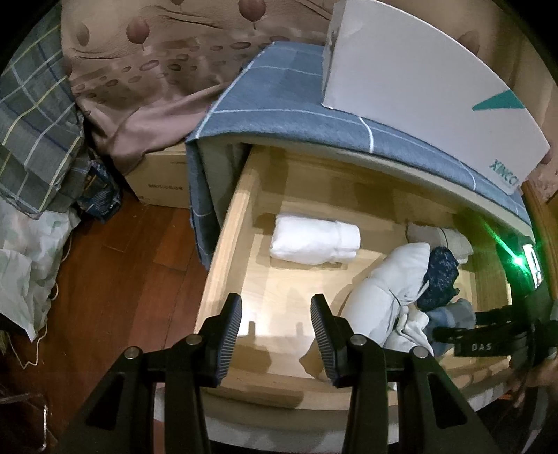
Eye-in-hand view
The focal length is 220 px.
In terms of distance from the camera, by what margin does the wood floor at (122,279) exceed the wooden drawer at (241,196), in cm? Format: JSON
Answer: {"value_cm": 31.7}
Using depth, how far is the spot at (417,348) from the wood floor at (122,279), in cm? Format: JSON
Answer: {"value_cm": 68.1}
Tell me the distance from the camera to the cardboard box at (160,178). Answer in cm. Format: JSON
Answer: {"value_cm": 49.8}
